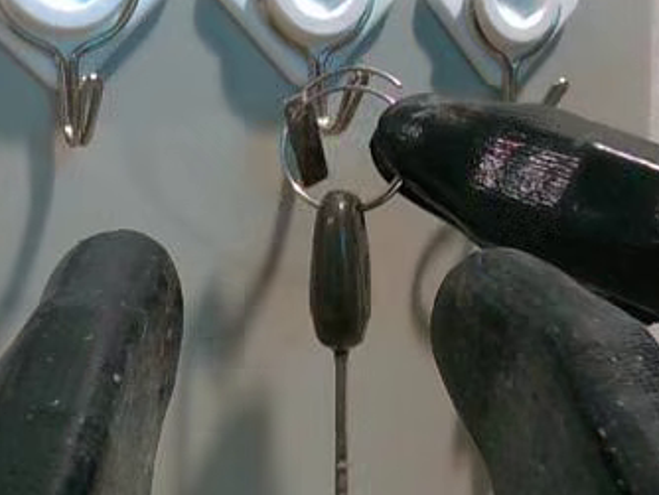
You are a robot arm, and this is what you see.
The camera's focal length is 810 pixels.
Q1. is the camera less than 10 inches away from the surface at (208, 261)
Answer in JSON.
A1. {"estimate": true}

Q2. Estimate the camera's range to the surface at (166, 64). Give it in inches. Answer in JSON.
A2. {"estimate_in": 6.8}

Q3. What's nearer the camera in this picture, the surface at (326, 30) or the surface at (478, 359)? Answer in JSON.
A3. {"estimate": "surface at (478, 359)"}

